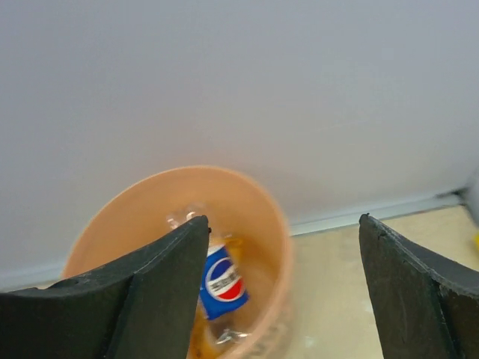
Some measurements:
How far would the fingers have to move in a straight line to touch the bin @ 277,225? 20.6 cm
